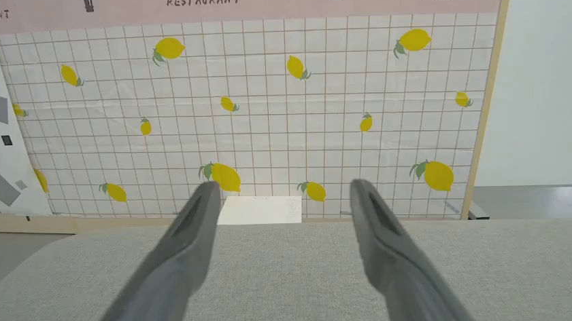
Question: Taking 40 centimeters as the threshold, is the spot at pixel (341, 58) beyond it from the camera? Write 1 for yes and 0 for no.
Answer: 1

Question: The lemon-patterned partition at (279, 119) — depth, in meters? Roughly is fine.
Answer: 0.89 meters

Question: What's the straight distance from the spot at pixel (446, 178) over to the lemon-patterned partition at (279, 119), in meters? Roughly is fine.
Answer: 0.49 meters

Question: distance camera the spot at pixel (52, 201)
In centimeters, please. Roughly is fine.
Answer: 101 centimeters

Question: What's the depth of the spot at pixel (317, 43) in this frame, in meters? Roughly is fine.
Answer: 0.81 meters

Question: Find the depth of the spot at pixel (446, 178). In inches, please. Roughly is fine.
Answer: 37 inches

